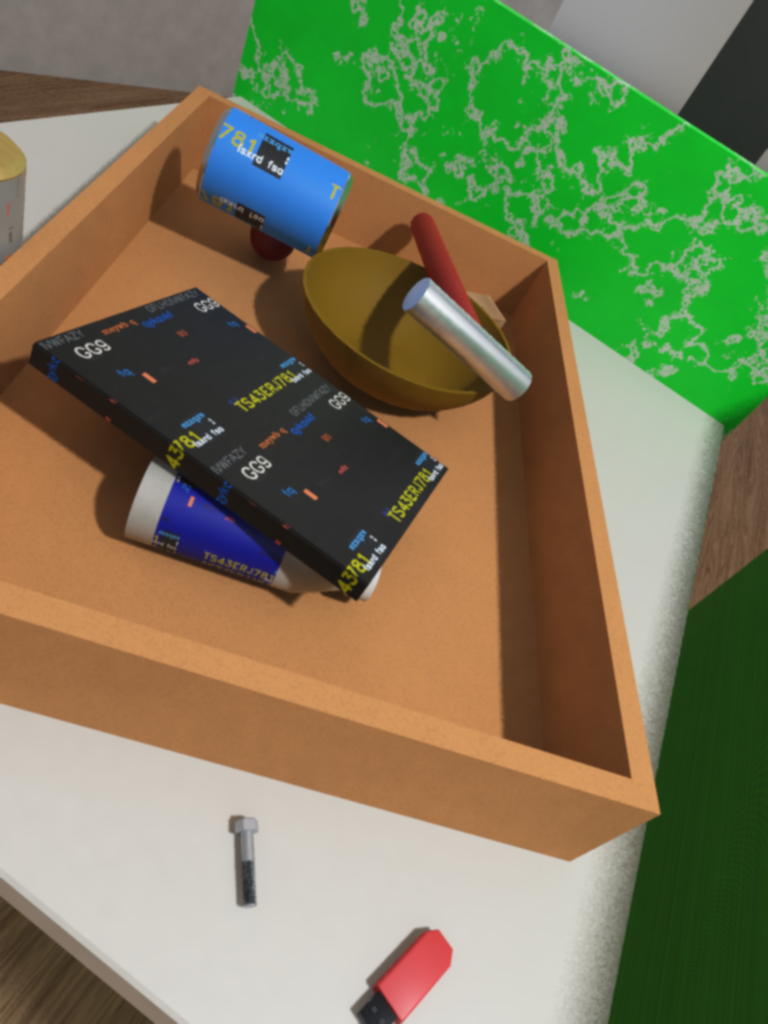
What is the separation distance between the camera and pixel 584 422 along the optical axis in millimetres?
547

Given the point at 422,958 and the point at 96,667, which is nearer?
the point at 96,667

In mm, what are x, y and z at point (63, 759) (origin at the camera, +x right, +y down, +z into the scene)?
(-143, 110, 311)

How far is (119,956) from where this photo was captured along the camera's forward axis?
0.899 ft

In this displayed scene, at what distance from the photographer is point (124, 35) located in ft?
9.142

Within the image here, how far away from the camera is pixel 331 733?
1.003 ft

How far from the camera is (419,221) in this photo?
2.248ft

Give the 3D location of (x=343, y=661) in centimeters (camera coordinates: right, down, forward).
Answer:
(-2.3, 8.6, 40.1)

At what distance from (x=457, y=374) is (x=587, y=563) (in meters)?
0.249

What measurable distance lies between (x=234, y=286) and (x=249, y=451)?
276mm

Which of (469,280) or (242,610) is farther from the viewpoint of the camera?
(469,280)

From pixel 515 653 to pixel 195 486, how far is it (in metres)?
0.231

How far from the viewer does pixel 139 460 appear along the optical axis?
1.432 feet

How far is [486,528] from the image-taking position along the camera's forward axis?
1.738 ft

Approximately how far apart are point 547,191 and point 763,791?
0.652 m

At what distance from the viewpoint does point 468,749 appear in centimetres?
31.0

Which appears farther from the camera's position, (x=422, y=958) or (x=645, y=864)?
(x=645, y=864)

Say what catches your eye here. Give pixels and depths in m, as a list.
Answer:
- book (250, 430): 0.402 m
- bowl (385, 331): 0.646 m
